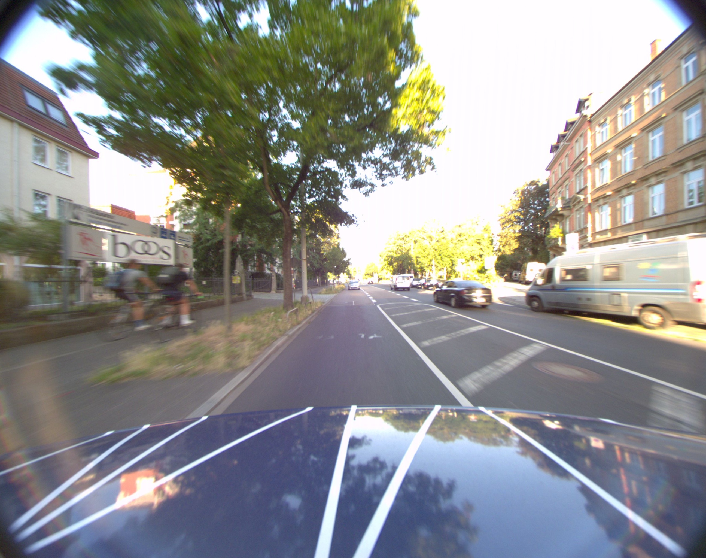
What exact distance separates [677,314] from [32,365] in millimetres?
14238

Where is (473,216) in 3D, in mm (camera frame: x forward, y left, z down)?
(64480, -30955, -16917)

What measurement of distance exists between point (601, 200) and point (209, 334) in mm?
30846

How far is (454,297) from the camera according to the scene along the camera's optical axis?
482 inches

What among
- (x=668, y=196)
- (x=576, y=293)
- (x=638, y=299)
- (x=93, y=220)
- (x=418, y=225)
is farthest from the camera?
(x=418, y=225)

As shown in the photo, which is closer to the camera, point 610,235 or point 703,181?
point 703,181

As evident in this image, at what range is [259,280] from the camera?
24.7 meters

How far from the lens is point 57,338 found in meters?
5.65

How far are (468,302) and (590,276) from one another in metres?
4.07

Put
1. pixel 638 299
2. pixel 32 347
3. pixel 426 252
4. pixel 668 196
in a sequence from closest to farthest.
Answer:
pixel 32 347, pixel 638 299, pixel 668 196, pixel 426 252

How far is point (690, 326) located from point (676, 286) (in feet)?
6.81

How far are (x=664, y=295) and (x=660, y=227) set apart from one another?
1615cm

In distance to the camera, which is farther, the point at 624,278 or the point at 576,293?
the point at 576,293

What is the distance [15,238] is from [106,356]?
253 inches

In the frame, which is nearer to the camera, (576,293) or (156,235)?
(576,293)

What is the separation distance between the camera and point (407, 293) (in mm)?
23606

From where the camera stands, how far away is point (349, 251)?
44670 millimetres

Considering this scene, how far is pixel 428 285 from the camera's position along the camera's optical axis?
1230 inches

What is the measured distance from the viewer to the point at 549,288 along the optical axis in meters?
10.2

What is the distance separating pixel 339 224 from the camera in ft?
38.7

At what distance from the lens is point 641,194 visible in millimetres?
18161

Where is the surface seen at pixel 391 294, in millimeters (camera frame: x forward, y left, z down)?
(21827, -3247, 1161)

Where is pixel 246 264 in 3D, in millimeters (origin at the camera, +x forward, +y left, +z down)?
(26004, 11263, -1838)
